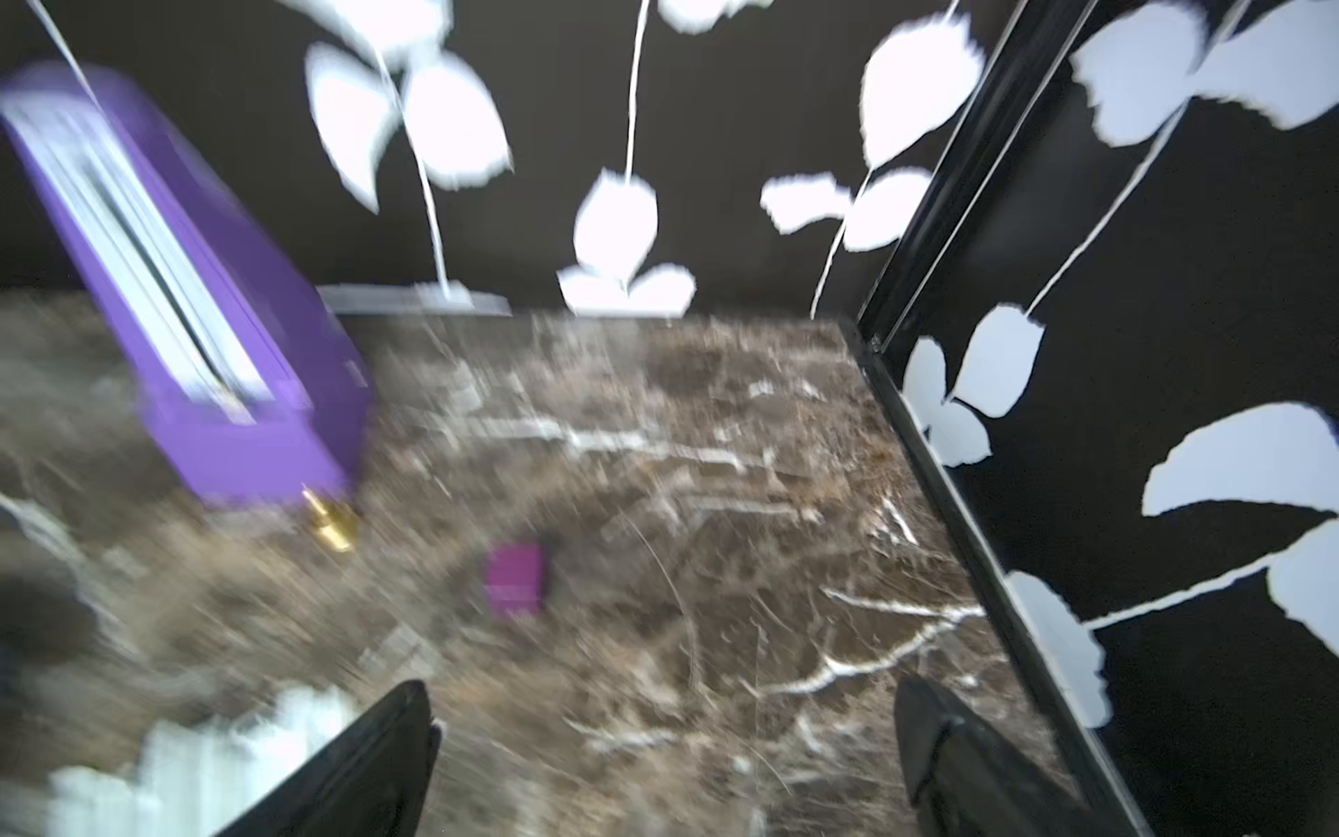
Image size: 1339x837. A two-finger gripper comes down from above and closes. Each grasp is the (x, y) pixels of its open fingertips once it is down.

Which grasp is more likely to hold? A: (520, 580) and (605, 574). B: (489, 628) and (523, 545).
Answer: B

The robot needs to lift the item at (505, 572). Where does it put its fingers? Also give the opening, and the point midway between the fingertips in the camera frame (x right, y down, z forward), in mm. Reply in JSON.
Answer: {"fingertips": [[474, 588], [561, 587]], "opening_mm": 52, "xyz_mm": [-88, 90, 287]}

